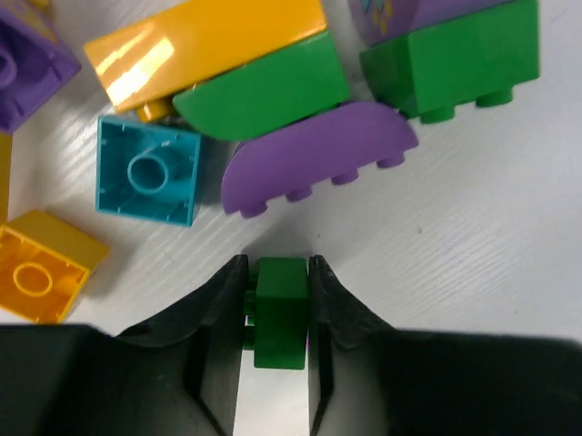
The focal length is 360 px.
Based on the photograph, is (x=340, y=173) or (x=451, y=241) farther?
(x=451, y=241)

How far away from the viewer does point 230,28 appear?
0.299 ft

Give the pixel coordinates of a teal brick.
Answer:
(147, 170)

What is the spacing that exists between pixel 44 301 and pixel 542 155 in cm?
20.1

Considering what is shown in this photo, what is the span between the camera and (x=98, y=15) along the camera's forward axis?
11.4 centimetres

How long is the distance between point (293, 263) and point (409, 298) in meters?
0.06

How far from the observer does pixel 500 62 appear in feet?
0.28

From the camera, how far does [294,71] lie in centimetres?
9.6

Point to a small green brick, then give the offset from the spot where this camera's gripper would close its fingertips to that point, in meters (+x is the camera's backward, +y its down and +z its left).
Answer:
(280, 318), offset (0.029, 0.015, -0.003)

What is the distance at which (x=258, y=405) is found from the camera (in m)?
0.18

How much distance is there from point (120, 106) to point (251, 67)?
0.04 metres

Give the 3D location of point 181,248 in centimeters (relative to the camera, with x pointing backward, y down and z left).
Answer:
(-14.4, 1.0, 4.3)

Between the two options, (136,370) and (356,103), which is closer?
(136,370)

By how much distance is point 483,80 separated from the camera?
3.39 inches

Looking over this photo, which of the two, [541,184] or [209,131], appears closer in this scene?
[209,131]

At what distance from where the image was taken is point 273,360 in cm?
12.6

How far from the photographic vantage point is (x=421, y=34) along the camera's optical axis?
0.270 feet

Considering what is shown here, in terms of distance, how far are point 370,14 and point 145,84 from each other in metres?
0.07

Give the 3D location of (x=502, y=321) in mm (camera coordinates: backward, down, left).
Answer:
(-169, 47, -103)
